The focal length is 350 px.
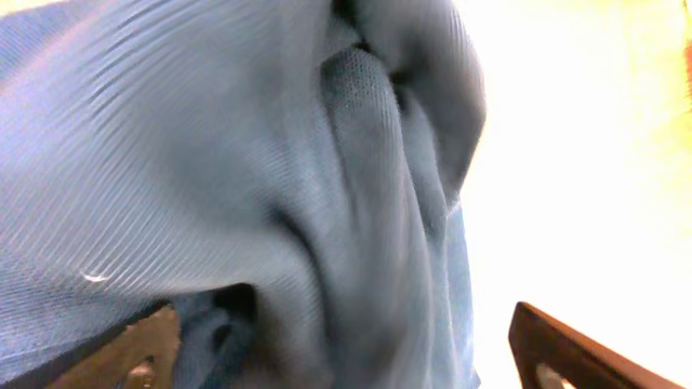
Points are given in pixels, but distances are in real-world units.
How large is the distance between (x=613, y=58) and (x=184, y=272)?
0.320m

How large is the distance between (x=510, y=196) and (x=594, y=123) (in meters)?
0.094

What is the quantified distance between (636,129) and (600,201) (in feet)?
0.225

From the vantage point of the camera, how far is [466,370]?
21.0 centimetres

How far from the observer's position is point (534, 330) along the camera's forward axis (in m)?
0.083

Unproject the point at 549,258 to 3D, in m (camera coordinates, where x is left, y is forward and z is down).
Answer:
(-0.139, 0.239, 0.044)

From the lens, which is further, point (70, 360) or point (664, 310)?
point (664, 310)

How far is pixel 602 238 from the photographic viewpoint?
0.841 feet

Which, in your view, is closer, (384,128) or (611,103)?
(384,128)

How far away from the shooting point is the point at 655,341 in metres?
0.277

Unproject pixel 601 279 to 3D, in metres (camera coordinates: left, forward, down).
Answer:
(-0.188, 0.256, 0.062)

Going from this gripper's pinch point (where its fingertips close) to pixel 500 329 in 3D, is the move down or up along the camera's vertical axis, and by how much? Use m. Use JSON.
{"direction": "down", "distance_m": 0.053}

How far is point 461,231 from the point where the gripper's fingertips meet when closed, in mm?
137

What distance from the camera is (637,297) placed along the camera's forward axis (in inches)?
10.62

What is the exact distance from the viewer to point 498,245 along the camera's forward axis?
22.4 centimetres

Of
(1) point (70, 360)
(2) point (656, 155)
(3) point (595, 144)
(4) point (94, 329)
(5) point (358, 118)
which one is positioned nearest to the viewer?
(1) point (70, 360)

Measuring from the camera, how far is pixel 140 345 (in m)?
0.078

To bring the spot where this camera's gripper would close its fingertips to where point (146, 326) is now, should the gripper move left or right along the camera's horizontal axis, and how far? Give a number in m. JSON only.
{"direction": "left", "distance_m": 0.045}

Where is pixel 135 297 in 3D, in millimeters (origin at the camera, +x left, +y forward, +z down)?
(54, 89, 26)

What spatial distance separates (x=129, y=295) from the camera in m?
0.088

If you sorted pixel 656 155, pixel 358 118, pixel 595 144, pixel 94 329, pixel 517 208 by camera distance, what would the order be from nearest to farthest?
1. pixel 94 329
2. pixel 358 118
3. pixel 517 208
4. pixel 595 144
5. pixel 656 155

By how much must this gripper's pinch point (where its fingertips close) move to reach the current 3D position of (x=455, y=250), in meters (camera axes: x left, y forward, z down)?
(-0.066, 0.114, -0.001)

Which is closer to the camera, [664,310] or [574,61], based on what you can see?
[574,61]

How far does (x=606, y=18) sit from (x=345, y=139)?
0.265 meters

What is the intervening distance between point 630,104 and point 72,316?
1.157 feet

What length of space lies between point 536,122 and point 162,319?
0.792ft

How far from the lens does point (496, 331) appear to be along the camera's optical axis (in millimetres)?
224
